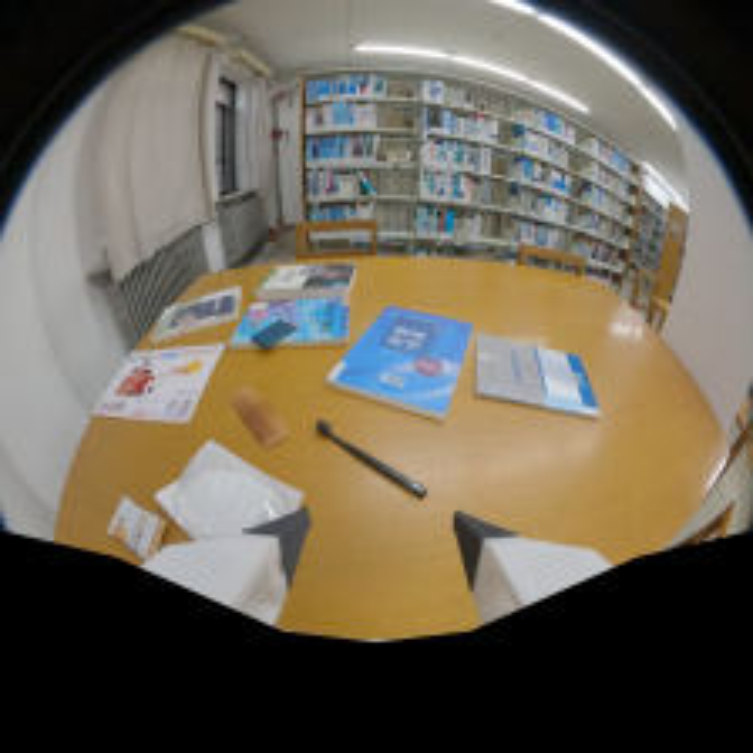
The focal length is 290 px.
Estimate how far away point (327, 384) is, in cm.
50.0
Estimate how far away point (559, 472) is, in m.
0.363
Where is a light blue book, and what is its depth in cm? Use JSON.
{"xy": [411, 361], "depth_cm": 53.0}
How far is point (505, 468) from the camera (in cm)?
37.5
